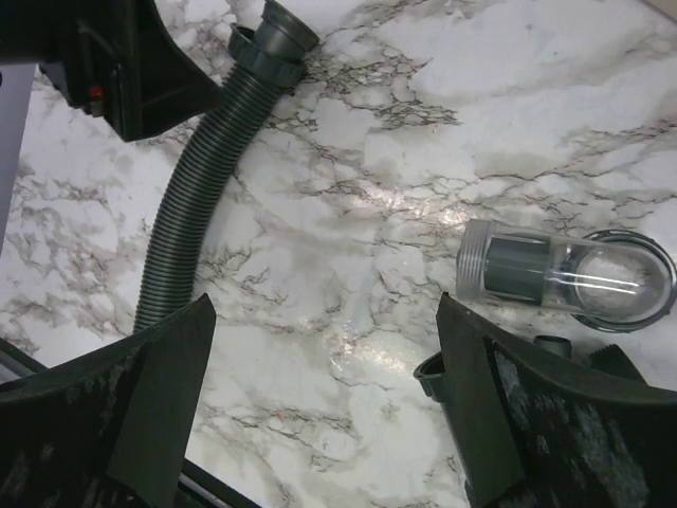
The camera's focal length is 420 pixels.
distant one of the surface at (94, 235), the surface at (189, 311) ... The surface at (94, 235)
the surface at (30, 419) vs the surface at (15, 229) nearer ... The surface at (30, 419)
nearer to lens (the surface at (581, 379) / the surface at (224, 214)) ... The surface at (581, 379)
